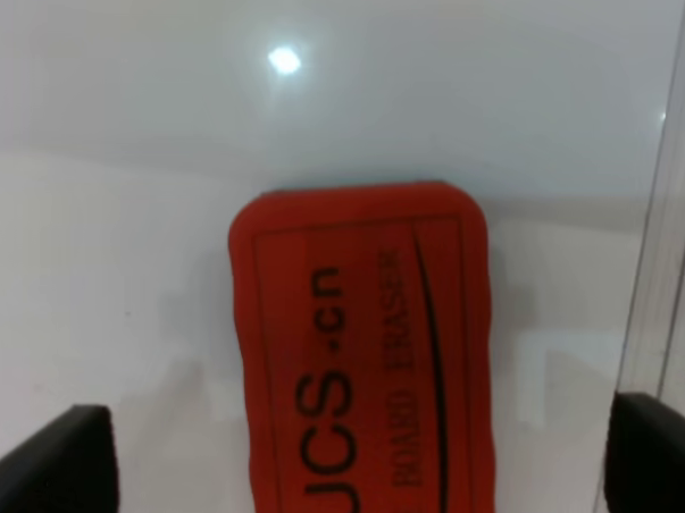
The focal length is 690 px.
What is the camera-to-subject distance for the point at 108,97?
0.168 metres

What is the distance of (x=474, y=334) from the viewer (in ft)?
0.503

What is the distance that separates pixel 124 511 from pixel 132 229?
79mm

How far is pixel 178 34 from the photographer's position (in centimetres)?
16.6

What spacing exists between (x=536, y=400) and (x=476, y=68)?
0.088 metres

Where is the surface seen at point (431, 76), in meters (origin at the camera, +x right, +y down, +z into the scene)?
(0.022, -0.044, 0.170)

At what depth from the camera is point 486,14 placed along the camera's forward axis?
0.547ft

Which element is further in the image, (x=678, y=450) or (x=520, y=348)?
(x=520, y=348)

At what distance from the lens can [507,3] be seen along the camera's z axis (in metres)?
0.166

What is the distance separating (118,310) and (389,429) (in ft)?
0.249

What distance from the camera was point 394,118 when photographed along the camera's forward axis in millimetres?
171

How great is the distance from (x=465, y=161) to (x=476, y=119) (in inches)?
0.42

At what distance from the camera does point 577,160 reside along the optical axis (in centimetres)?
17.5

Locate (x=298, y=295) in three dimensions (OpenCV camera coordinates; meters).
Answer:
(-0.010, 0.009, 0.151)

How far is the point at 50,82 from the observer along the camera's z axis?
6.58 inches

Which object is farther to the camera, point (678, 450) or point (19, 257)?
point (19, 257)

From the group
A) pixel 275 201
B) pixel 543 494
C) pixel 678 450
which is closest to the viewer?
pixel 678 450

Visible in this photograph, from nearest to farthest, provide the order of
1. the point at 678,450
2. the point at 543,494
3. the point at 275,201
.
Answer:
the point at 678,450 → the point at 275,201 → the point at 543,494

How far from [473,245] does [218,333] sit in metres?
0.071

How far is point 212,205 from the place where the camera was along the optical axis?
17.5 cm

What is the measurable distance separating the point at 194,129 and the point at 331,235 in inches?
1.89

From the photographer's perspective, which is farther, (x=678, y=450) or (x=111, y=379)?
(x=111, y=379)

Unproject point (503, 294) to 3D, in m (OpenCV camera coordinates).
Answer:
(0.042, 0.010, 0.181)
